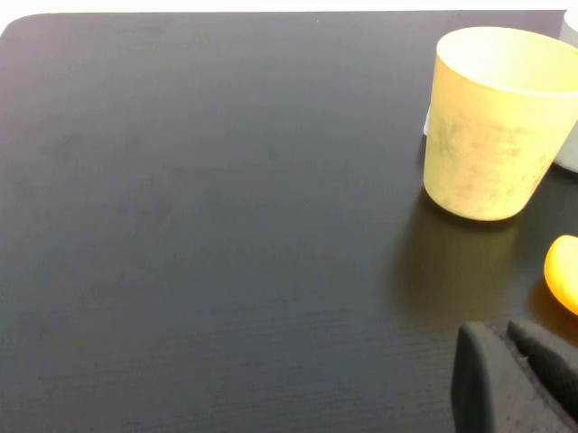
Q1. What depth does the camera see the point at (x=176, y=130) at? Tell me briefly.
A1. In this image, the depth of the point at (x=176, y=130) is roughly 0.382 meters.

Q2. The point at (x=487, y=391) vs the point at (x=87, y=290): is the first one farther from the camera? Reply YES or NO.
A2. NO

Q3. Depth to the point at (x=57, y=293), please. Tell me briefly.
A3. The distance between the lens and the point at (x=57, y=293) is 0.260 meters.

